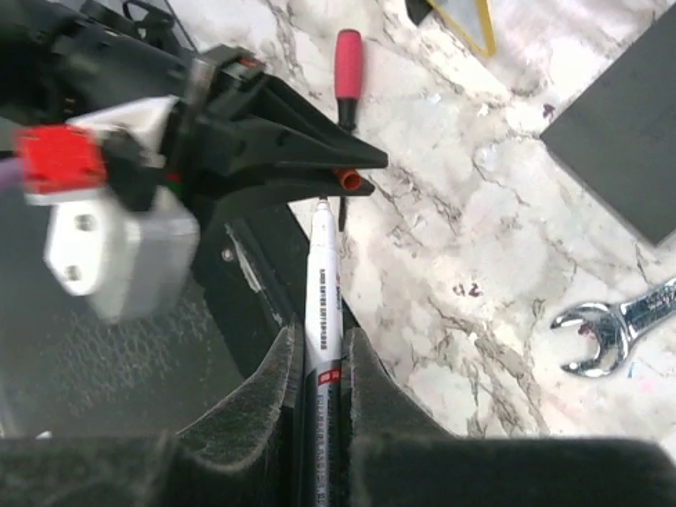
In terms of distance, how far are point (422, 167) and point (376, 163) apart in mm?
132

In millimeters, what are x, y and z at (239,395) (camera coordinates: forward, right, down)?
(95, -17, 25)

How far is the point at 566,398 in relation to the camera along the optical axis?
35.2cm

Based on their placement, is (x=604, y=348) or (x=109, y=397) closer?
(x=604, y=348)

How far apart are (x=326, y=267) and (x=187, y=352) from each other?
0.405m

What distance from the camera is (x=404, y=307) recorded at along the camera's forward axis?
417 millimetres

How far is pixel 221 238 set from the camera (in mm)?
514

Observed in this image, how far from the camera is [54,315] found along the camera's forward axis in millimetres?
644

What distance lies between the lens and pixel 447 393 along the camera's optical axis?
39.4 cm

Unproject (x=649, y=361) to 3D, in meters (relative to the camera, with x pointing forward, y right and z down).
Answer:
(0.328, 0.194, 0.067)

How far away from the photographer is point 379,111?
442 mm

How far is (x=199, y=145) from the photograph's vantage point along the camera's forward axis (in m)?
0.212

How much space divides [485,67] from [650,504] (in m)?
0.408

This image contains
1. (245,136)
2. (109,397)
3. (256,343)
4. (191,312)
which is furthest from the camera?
(109,397)

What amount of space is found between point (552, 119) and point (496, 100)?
0.142 feet

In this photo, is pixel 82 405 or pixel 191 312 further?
pixel 82 405

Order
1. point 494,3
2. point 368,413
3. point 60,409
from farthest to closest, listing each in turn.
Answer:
1. point 60,409
2. point 494,3
3. point 368,413

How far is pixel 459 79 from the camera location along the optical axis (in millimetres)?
408

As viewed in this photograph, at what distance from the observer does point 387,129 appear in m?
0.437

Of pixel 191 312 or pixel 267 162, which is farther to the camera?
pixel 191 312

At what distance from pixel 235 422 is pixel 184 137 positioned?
154mm

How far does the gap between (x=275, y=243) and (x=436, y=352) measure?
174 mm

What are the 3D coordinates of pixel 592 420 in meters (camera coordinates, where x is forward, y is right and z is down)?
(0.342, 0.165, 0.108)
